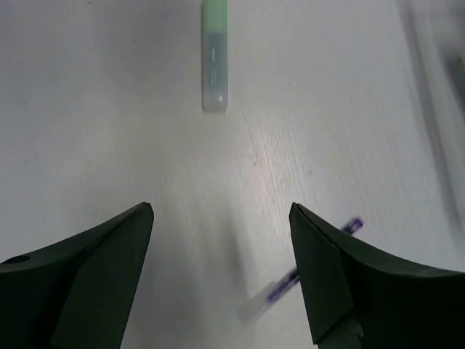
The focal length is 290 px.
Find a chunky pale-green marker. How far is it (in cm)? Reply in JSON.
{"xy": [216, 54], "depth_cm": 28.2}
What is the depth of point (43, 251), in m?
0.084
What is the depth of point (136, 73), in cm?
27.9
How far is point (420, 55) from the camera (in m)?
0.293
